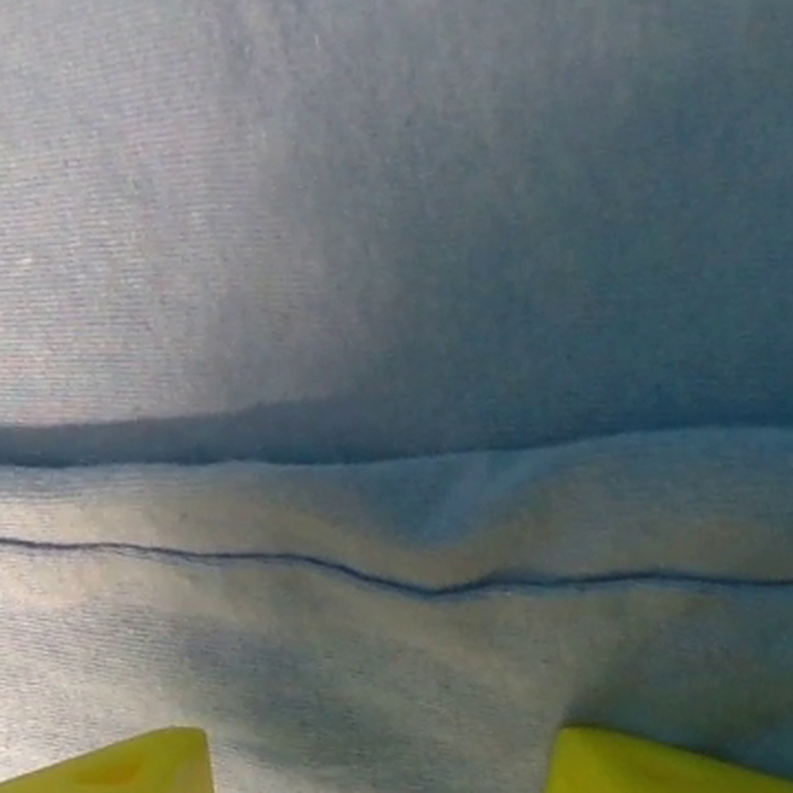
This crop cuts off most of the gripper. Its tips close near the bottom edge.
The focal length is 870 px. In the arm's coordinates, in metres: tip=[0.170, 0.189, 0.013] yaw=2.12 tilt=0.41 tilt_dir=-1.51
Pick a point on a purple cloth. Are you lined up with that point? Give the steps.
Purple cloth: pixel (369, 244)
Spot straight below the gripper: (404, 738)
Offset right in the image ≈ -0.004 m
Offset up in the image ≈ 0.055 m
Image right, in the arm's axes = (cos(yaw), sin(yaw)) = (cos(2.12), sin(2.12)) = (-0.522, 0.853)
Image up, in the arm's axes = (-sin(yaw), cos(yaw)) = (-0.853, -0.522)
Move = offset right · image right + offset up · image up = -0.004 · (-0.522, 0.853) + 0.055 · (-0.853, -0.522) = (-0.045, -0.032) m
Target = tip + move = (0.170, 0.189) + (-0.045, -0.032) = (0.125, 0.157) m
Distance to move = √((-0.045)² + (-0.032)²) = 0.055 m
Lined up (within 0.02 m)? 0.055 ≥ 0.02, so no
